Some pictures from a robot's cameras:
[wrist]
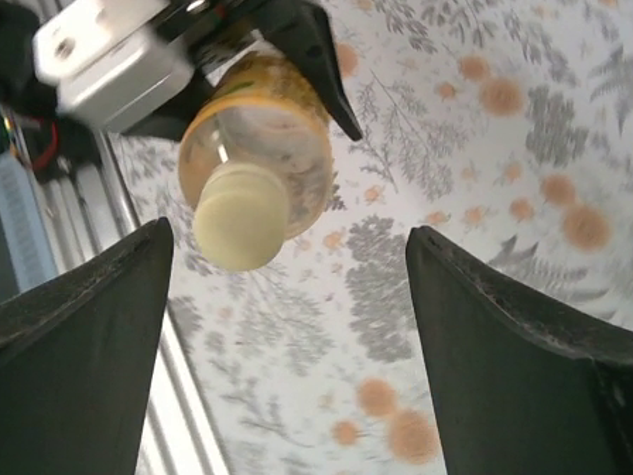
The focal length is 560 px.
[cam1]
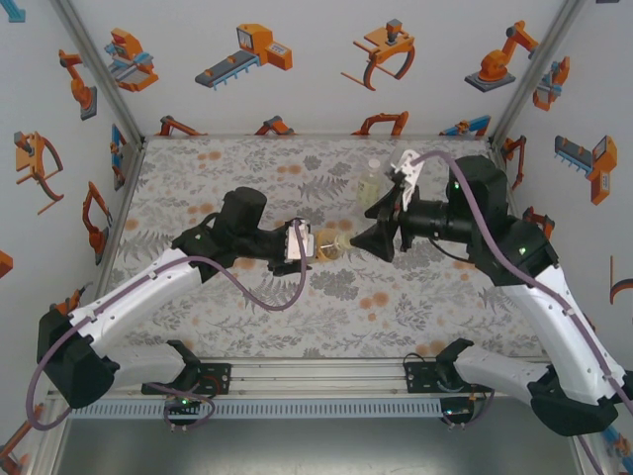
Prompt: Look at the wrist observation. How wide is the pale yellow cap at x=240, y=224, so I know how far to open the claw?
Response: 0.030 metres

